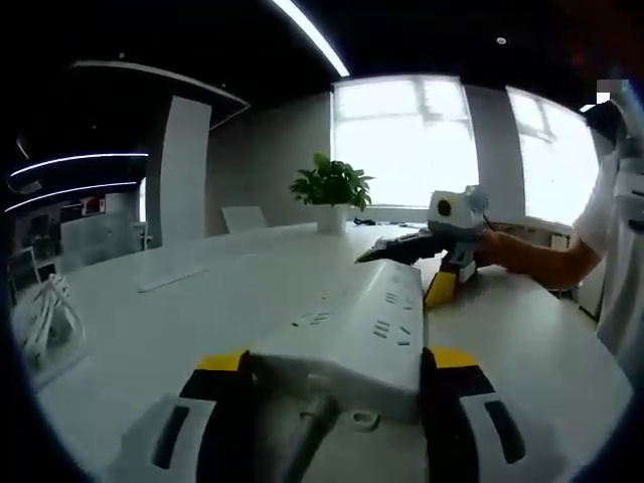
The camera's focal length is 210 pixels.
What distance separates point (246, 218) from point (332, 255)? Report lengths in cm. 124.2cm
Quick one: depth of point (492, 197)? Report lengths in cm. 172.3cm
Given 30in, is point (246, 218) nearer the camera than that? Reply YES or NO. NO
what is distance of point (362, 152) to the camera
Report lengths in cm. 217.5cm
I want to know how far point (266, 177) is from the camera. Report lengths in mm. 2546mm
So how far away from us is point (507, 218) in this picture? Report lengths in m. 1.671m
